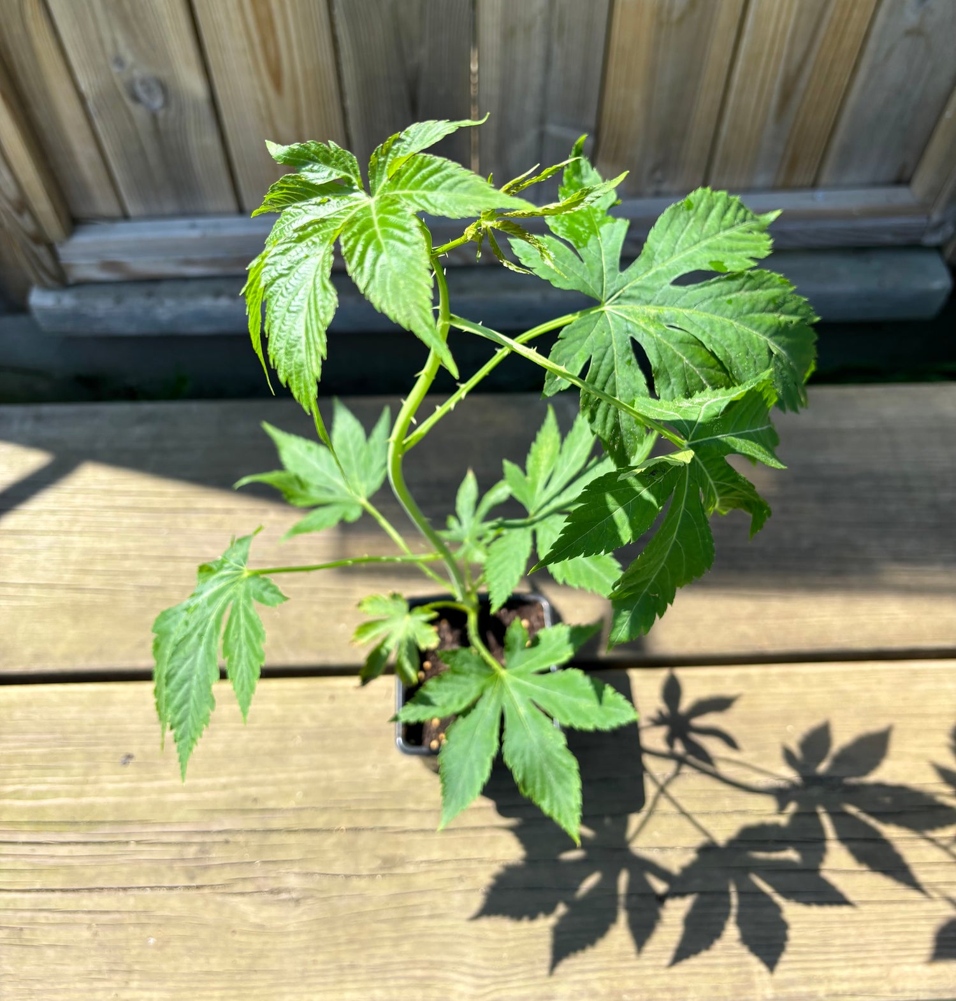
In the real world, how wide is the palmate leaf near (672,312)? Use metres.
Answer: 0.130 m
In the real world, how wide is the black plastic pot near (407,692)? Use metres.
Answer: 0.086 m
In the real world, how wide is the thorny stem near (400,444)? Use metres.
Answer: 0.005 m
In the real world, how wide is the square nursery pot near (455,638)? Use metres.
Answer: 0.091 m
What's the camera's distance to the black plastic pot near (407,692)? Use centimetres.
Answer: 55.5 cm
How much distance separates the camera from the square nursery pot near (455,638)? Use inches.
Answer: 22.9 in
